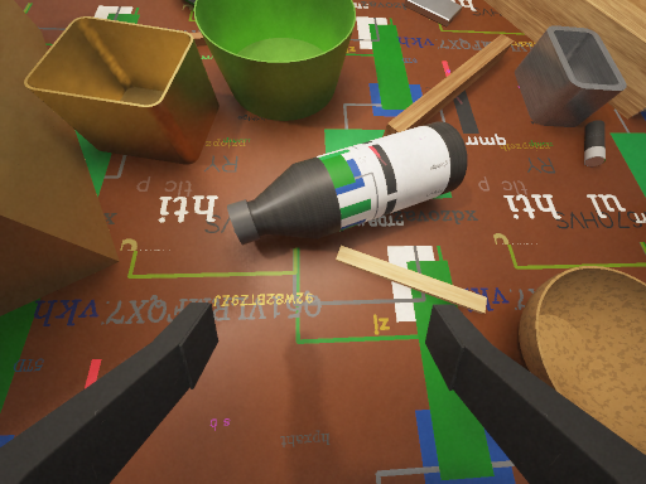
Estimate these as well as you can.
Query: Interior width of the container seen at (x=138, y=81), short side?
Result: 7.8 cm.
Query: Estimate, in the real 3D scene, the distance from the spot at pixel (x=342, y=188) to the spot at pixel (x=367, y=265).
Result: 6.7 cm.
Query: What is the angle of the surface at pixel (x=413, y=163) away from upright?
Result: 67°.
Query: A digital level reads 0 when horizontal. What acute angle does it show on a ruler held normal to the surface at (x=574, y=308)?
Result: 43°.
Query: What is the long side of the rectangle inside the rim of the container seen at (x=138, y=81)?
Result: 9.2 cm.
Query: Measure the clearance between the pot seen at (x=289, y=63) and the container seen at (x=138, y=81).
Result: 0.7 cm.
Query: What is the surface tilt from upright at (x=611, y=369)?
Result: 43°.
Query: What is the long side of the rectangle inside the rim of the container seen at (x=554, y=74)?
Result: 7.6 cm.
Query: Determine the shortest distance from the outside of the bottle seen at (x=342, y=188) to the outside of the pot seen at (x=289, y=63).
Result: 7.1 cm.
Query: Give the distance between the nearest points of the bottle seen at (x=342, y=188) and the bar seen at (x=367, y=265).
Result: 1.2 cm.
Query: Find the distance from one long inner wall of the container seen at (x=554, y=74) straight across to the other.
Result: 4.2 cm.
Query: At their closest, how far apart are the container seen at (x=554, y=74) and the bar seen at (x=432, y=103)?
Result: 2.1 cm.
